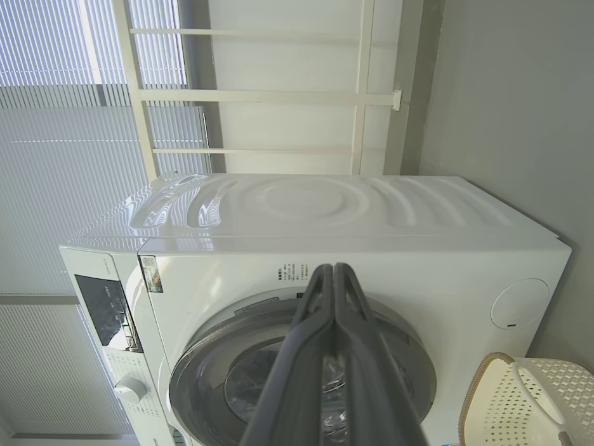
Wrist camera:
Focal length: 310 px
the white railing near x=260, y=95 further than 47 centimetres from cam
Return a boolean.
True
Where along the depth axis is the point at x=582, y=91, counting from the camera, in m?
0.438 metres
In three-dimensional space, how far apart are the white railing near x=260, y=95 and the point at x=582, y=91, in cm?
91.2 centimetres
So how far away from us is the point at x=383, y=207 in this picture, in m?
0.540 metres
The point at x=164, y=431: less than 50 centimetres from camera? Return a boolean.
False
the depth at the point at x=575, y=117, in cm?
45.6 centimetres
